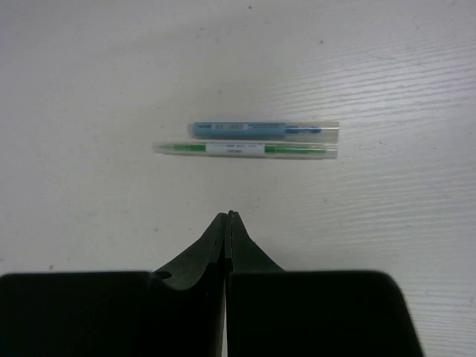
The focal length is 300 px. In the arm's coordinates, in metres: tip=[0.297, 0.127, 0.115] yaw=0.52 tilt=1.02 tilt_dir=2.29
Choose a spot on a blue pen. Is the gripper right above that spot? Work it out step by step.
Blue pen: pixel (324, 132)
Spot straight below the gripper: (267, 216)
Error right in the picture ≈ 0.046 m
Error up in the picture ≈ 0.060 m
Picture right, in the arm's axes = (cos(yaw), sin(yaw)) = (cos(0.52), sin(0.52)) = (0.868, 0.497)
Picture up, in the arm's axes = (-sin(yaw), cos(yaw)) = (-0.497, 0.868)
Move = error right × picture right + error up × picture up = 0.046 × (0.868, 0.497) + 0.060 × (-0.497, 0.868) = (0.010, 0.075) m
New position = tip + move = (0.297, 0.127) + (0.010, 0.075) = (0.307, 0.202) m
Length of the move = √(0.010² + 0.075²) = 0.076 m
Lined up (within 0.02 m)? 0.076 ≥ 0.02, so no
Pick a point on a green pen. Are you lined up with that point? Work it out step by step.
Green pen: pixel (314, 152)
Spot straight below the gripper: (267, 216)
Error right in the picture ≈ 0.039 m
Error up in the picture ≈ 0.046 m
Picture right, in the arm's axes = (cos(yaw), sin(yaw)) = (cos(0.52), sin(0.52)) = (0.868, 0.497)
Picture up, in the arm's axes = (-sin(yaw), cos(yaw)) = (-0.497, 0.868)
Move = error right × picture right + error up × picture up = 0.039 × (0.868, 0.497) + 0.046 × (-0.497, 0.868) = (0.011, 0.059) m
New position = tip + move = (0.297, 0.127) + (0.011, 0.059) = (0.308, 0.186) m
Length of the move = √(0.011² + 0.059²) = 0.060 m
Lined up (within 0.02 m)? 0.060 ≥ 0.02, so no
